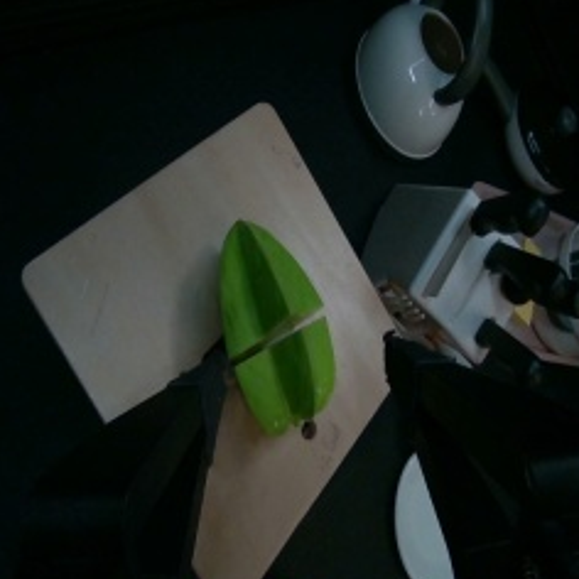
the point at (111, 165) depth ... 31cm
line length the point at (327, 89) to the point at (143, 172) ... 20cm
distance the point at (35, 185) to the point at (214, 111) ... 15cm
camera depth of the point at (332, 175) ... 39cm
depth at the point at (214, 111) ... 35cm
